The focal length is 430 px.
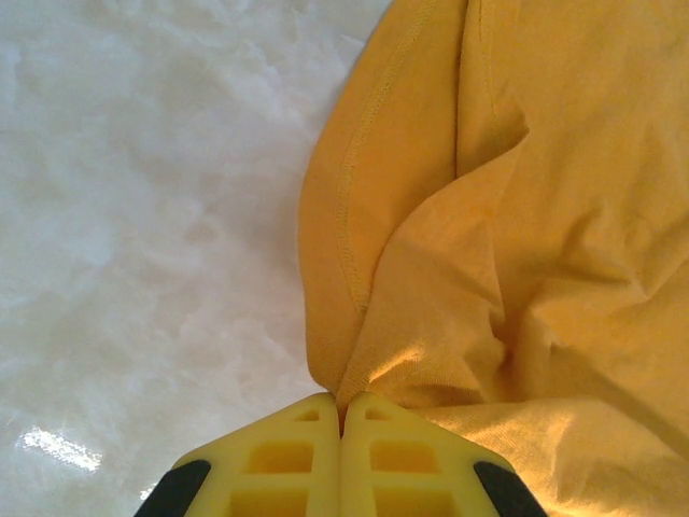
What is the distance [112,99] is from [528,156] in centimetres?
21.3

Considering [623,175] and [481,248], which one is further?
[623,175]

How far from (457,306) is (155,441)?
146 millimetres

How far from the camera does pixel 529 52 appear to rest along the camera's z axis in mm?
244

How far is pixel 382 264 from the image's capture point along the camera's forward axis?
0.19 m

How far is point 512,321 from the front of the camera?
0.22 meters

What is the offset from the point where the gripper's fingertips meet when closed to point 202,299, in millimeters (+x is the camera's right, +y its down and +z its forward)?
(-61, -17, 96)

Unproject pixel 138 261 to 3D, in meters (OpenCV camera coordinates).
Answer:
(-0.086, 0.000, 0.183)

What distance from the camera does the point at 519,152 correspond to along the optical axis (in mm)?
228

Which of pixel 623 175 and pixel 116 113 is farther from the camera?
pixel 623 175

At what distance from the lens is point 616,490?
224 mm

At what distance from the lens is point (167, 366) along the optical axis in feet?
0.60

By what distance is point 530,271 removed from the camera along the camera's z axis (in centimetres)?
22.8

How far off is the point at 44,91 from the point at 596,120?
0.29 m

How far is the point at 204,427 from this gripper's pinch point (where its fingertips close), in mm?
116

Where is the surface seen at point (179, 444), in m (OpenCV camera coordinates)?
(-0.069, 0.079, 0.183)

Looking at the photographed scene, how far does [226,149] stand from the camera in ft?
0.65

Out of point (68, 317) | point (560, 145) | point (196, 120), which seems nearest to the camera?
point (68, 317)

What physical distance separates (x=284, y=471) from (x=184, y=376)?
4.98 inches

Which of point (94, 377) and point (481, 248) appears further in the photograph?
point (481, 248)

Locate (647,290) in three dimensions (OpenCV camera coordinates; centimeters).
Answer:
(18.2, 1.7, 24.6)

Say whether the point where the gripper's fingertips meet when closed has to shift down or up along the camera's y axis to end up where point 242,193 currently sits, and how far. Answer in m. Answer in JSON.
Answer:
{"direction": "up", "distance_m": 0.066}

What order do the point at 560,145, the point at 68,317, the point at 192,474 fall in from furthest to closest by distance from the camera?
1. the point at 560,145
2. the point at 68,317
3. the point at 192,474

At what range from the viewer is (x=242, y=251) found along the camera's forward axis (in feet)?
0.64

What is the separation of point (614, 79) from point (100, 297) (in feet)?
1.02

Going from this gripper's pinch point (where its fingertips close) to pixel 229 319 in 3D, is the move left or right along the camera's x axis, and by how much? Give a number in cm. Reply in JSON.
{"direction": "left", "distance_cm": 5.0}
